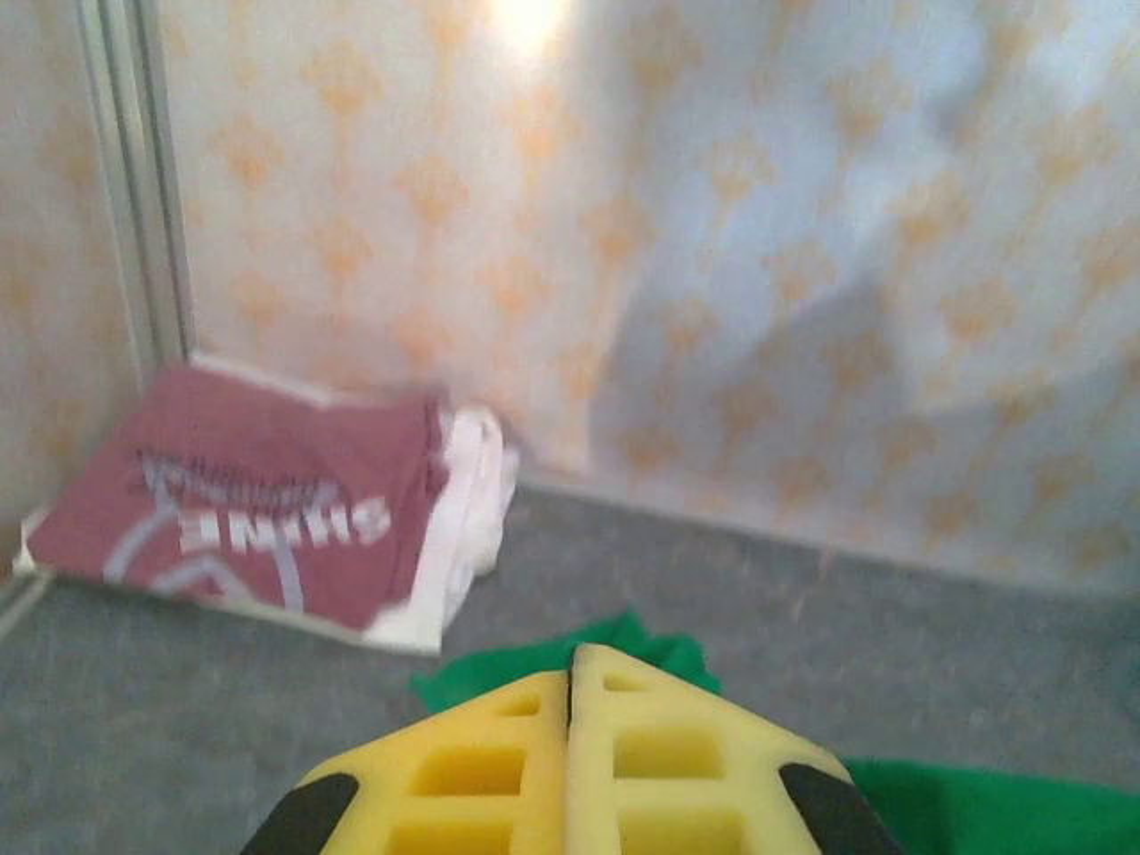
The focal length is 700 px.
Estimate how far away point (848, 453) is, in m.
0.614
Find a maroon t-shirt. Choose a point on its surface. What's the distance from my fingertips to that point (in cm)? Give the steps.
Where the fingertips would meet: at (570, 688), depth: about 9.4 cm
Maroon t-shirt: at (266, 488), depth: about 51.5 cm
Ahead = object depth - fingertip depth = 51.5 - 9.4 = 42.1 cm
Right of the fingertips: about -21.9 cm
Down from the fingertips: about 0.9 cm
Total distance = sqrt(ahead^2 + right^2 + down^2) = sqrt(42.1^2 + (-21.9)^2 + 0.9^2) = 47.5 cm
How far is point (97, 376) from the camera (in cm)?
54.7
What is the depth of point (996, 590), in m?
0.613
